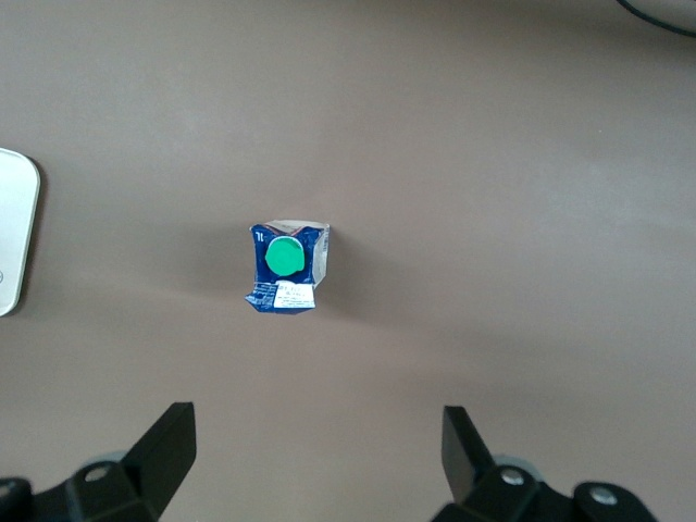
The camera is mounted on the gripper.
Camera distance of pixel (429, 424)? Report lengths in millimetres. ~597 mm.
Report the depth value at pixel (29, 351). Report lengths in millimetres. ~572 mm.
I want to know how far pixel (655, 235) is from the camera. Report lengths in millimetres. ~566 mm.
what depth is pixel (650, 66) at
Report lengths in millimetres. ~537 mm.
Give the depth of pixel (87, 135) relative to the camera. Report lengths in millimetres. ~535 mm.
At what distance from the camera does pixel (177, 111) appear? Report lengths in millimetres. ~534 mm.
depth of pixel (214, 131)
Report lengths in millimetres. ~538 mm.
